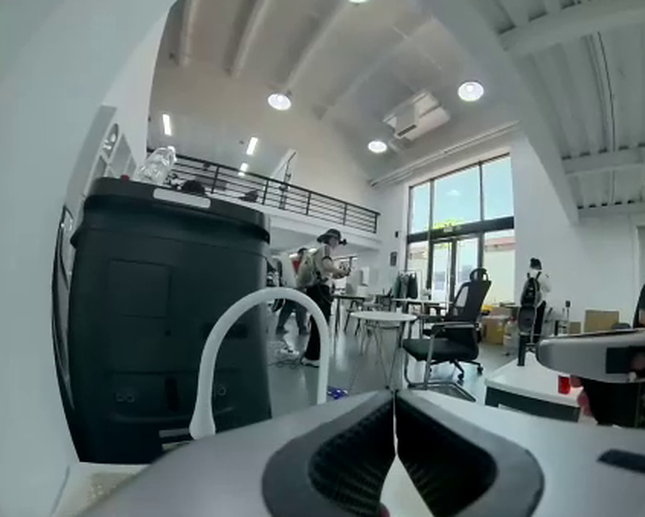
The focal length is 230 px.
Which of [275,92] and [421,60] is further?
[275,92]

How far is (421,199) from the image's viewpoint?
19.220ft

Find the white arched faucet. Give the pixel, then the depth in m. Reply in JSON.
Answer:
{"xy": [208, 368], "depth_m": 0.235}

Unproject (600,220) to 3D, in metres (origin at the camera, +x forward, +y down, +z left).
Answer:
(2.032, -0.762, -4.432)

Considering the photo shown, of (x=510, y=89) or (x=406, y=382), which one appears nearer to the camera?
(x=510, y=89)

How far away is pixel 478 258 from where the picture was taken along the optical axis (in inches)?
167.76

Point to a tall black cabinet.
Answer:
(154, 321)

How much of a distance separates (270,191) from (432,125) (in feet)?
13.77

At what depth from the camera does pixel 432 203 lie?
18.129 feet

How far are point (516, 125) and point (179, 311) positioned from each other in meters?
5.58

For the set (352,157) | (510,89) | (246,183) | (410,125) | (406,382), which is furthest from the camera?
(352,157)

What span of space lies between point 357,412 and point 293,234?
5.96 m

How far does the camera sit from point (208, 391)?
0.760ft

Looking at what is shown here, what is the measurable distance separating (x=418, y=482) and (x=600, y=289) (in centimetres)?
469.7

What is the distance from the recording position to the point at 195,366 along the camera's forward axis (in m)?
0.53

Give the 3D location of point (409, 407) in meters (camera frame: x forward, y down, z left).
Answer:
(0.083, 0.065, -0.034)

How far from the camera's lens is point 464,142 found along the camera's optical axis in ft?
13.53

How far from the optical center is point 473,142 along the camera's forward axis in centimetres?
405.1

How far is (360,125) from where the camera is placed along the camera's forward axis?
547.4 cm
